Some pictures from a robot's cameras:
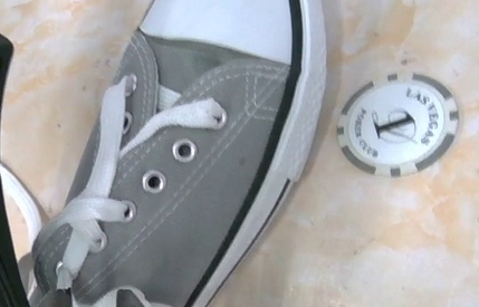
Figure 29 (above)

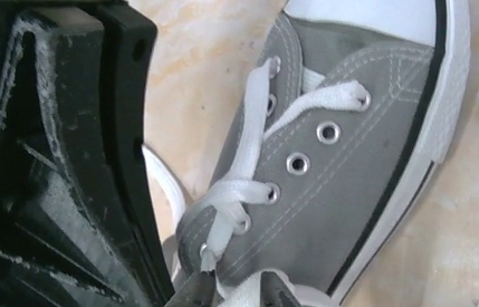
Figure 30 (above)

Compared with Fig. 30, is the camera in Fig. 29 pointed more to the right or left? Right.
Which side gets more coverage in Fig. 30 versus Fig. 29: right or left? Left.
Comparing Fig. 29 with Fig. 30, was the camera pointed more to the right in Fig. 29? Yes.
